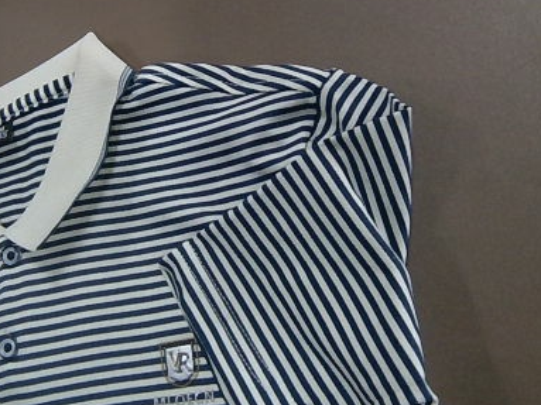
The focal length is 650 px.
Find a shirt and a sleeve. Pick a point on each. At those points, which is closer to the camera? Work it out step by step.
Shirt: at (110, 274), depth: about 34.5 cm
Sleeve: at (293, 288), depth: about 30.0 cm
Comparison: 30.0 < 34.5
Closer to the camera: sleeve
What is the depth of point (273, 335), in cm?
29.9
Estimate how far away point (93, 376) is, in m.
0.332
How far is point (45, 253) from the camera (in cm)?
36.1
